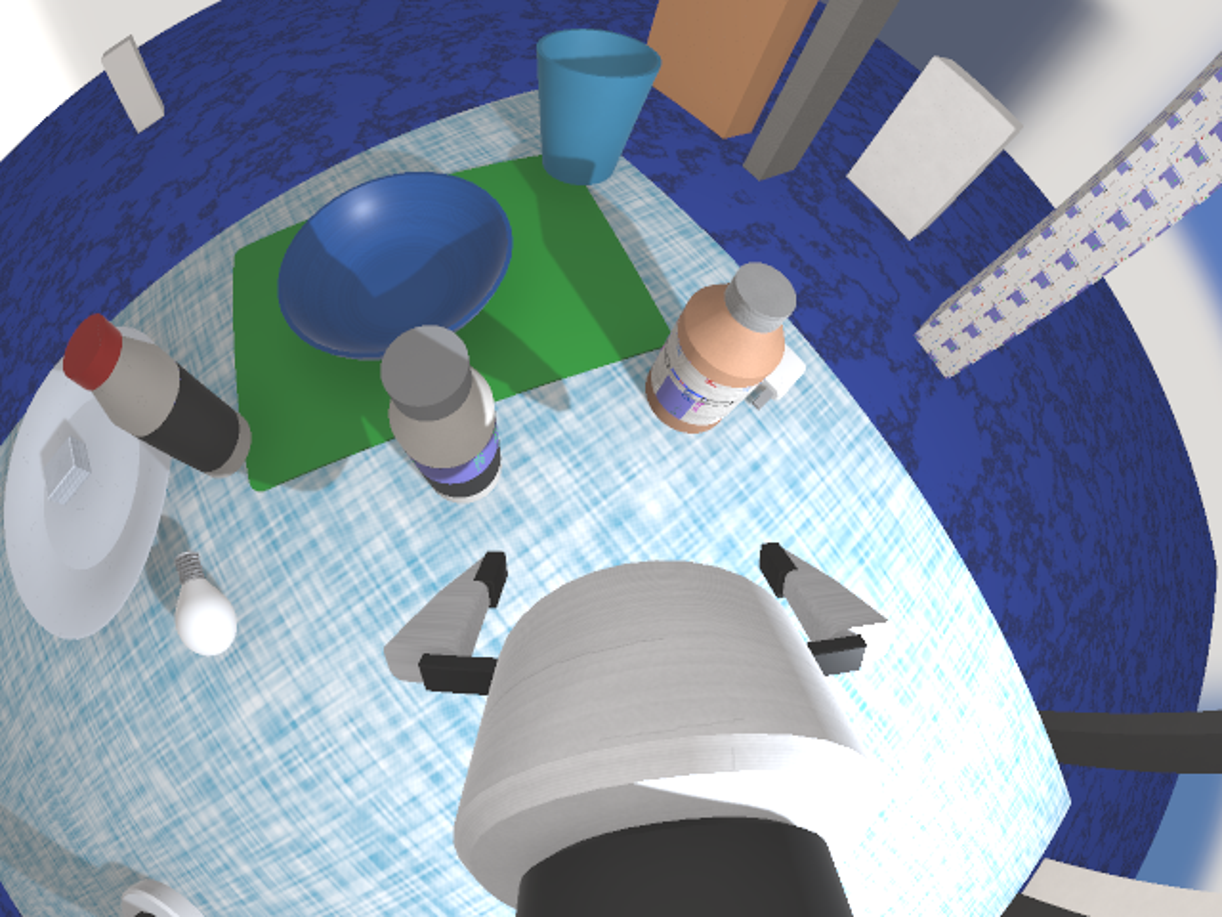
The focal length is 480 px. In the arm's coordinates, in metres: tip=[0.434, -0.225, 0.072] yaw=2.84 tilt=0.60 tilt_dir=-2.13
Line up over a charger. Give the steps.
Charger: at (779, 379)
Where the gripper would land if lowered straight down: (601, 573)
Error right in the picture: about 0.117 m
Error up in the picture: about 0.118 m
Picture right, in the arm's axes = (cos(yaw), sin(yaw)) = (cos(2.84), sin(2.84)) = (-0.955, 0.297)
Picture up, in the arm's axes = (-sin(yaw), cos(yaw)) = (-0.297, -0.955)
Move = error right * picture right + error up * picture up = 0.117 * (-0.955, 0.297) + 0.118 * (-0.297, -0.955) = (-0.147, -0.078) m
Target = tip + move = (0.434, -0.225) + (-0.147, -0.078) = (0.287, -0.303) m
Length of the move = sqrt((-0.147)^2 + (-0.078)^2) = 0.166 m
Lined up to begin with (within 0.02 m)? 0.166 >= 0.02, so no
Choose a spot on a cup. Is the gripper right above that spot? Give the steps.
Cup: at (590, 102)
Where the gripper would land if lowered straight down: (601, 573)
Error right in the picture: about -0.017 m
Error up in the picture: about 0.277 m
Picture right, in the arm's axes = (cos(yaw), sin(yaw)) = (cos(2.84), sin(2.84)) = (-0.955, 0.297)
Picture up, in the arm's axes = (-sin(yaw), cos(yaw)) = (-0.297, -0.955)
Move = error right * picture right + error up * picture up = -0.017 * (-0.955, 0.297) + 0.277 * (-0.297, -0.955) = (-0.066, -0.270) m
Target = tip + move = (0.434, -0.225) + (-0.066, -0.270) = (0.368, -0.495) m
Length of the move = sqrt((-0.066)^2 + (-0.270)^2) = 0.278 m
Lined up (within 0.02 m)? 0.278 >= 0.02, so no
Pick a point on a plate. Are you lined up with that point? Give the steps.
Plate: at (96, 511)
Where the gripper would land if lowered straight down: (601, 573)
Error right in the picture: about -0.359 m
Error up in the picture: about 0.015 m
Picture right, in the arm's axes = (cos(yaw), sin(yaw)) = (cos(2.84), sin(2.84)) = (-0.955, 0.297)
Picture up, in the arm's axes = (-sin(yaw), cos(yaw)) = (-0.297, -0.955)
Move = error right * picture right + error up * picture up = -0.359 * (-0.955, 0.297) + 0.015 * (-0.297, -0.955) = (0.338, -0.121) m
Target = tip + move = (0.434, -0.225) + (0.338, -0.121) = (0.772, -0.346) m
Length of the move = sqrt(0.338^2 + (-0.121)^2) = 0.359 m
Lined up (within 0.02 m)? 0.359 >= 0.02, so no
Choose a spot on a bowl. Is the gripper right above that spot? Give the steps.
Bowl: at (394, 262)
Where the gripper would land if lowered straight down: (601, 573)
Error right in the picture: about -0.140 m
Error up in the picture: about 0.196 m
Picture right, in the arm's axes = (cos(yaw), sin(yaw)) = (cos(2.84), sin(2.84)) = (-0.955, 0.297)
Picture up, in the arm's axes = (-sin(yaw), cos(yaw)) = (-0.297, -0.955)
Move = error right * picture right + error up * picture up = -0.140 * (-0.955, 0.297) + 0.196 * (-0.297, -0.955) = (0.075, -0.229) m
Target = tip + move = (0.434, -0.225) + (0.075, -0.229) = (0.509, -0.454) m
Length of the move = sqrt(0.075^2 + (-0.229)^2) = 0.241 m
Lined up (within 0.02 m)? 0.241 >= 0.02, so no
